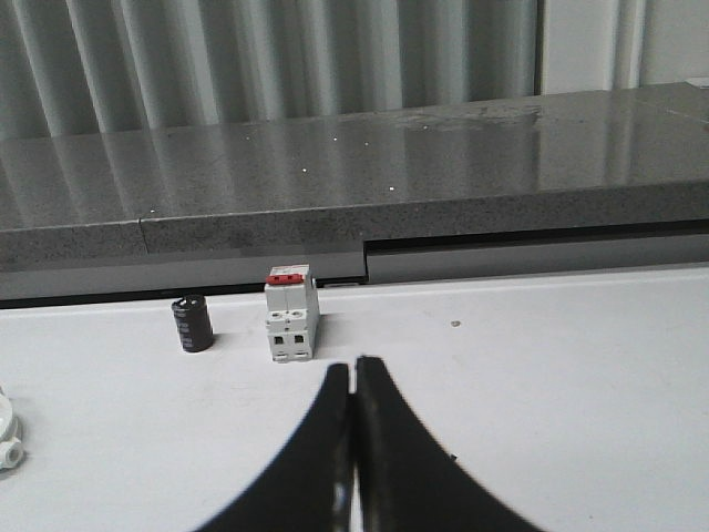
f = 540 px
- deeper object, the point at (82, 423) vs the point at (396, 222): the point at (396, 222)
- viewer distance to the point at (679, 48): 99.8 centimeters
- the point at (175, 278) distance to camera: 61.0 centimeters
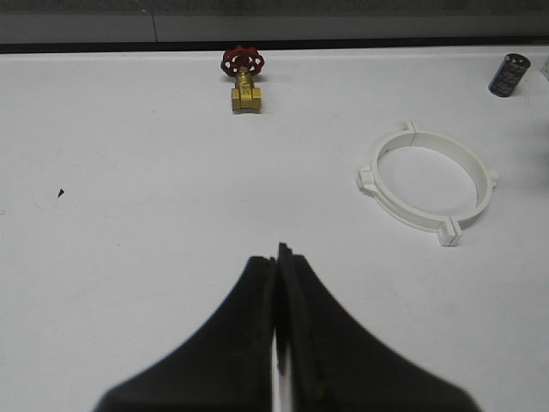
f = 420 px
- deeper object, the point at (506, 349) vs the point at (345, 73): the point at (345, 73)
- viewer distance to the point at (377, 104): 51.7 centimeters
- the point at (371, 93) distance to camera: 52.9 centimeters
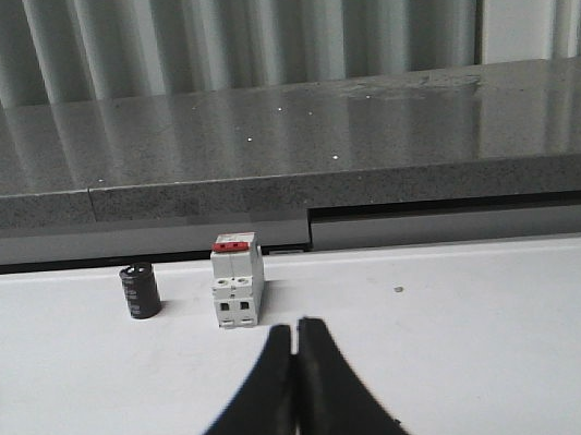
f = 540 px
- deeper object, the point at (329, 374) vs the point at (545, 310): the point at (545, 310)
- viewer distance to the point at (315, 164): 57.3 centimeters
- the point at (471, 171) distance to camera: 53.0 centimeters
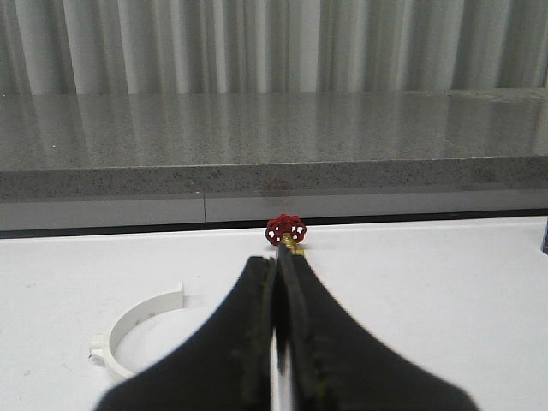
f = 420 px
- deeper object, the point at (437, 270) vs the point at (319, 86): the point at (319, 86)
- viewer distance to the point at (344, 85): 110.9 centimeters
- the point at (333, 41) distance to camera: 107.3 centimeters
